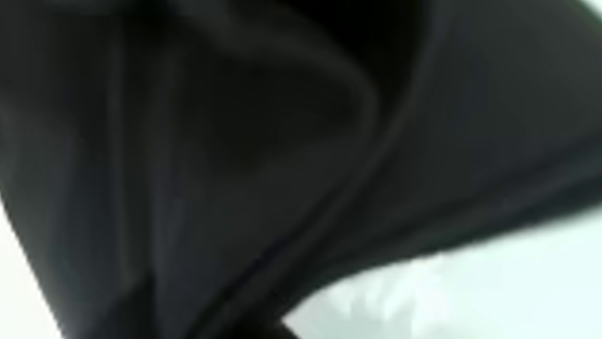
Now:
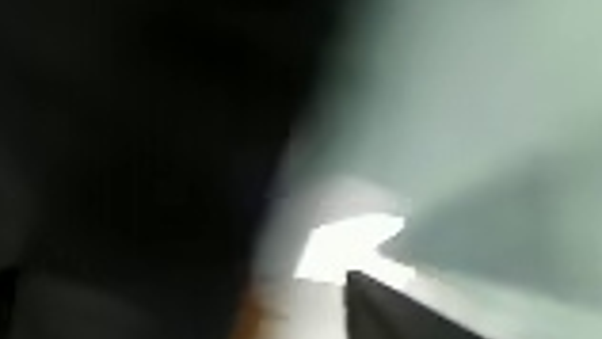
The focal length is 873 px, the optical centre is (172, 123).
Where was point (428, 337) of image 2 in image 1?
on the gripper
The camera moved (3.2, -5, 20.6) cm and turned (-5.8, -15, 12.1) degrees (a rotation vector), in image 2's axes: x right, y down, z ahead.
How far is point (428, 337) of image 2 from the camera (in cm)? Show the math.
Same point in image 1: it moves with the camera, so can't triangulate
Depth ≈ 15.5 cm
